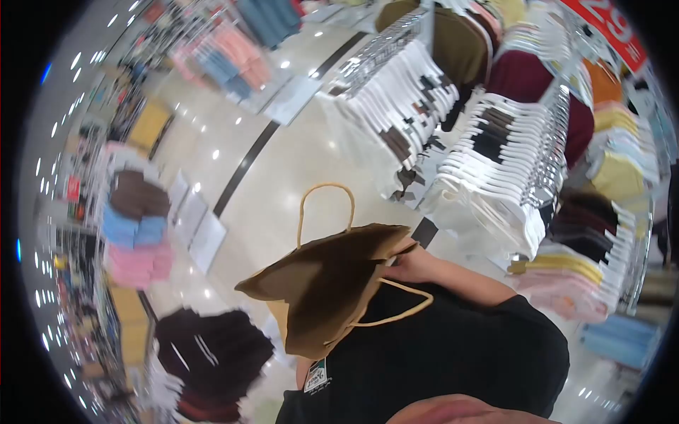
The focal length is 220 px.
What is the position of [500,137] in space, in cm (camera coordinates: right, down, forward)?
(39.4, -20.4, 45.6)

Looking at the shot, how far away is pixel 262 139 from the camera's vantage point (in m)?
2.07

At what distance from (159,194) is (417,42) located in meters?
1.92

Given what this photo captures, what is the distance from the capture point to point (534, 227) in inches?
16.21

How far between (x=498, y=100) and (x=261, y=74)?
1.64 meters

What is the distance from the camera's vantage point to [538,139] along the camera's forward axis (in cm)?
36.4

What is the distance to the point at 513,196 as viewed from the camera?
14.71 inches

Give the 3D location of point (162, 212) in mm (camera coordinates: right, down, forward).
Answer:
(-1513, -12, 1239)

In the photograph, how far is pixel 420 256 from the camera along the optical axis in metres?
0.37

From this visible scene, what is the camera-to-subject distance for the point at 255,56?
1.16 metres

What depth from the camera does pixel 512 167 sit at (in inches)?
15.84

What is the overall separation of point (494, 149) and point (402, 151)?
0.820 ft

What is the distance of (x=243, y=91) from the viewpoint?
1.43 m

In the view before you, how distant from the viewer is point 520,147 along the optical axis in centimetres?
40.1

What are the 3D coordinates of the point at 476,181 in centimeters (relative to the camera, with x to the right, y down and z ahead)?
(29.4, -7.8, 45.5)
